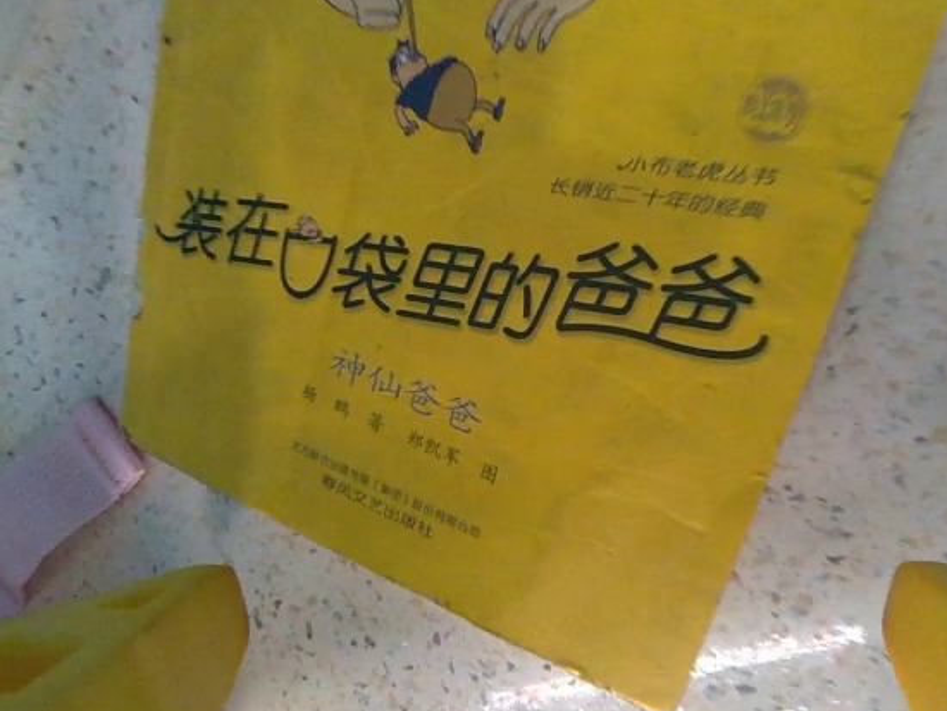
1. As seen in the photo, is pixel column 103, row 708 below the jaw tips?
yes
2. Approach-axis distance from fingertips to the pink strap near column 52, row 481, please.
8.4 centimetres
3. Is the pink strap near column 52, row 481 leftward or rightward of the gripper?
left
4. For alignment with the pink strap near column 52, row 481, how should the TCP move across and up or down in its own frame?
left 14.4 centimetres, down 4.5 centimetres
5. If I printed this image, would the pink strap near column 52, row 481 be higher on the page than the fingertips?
yes
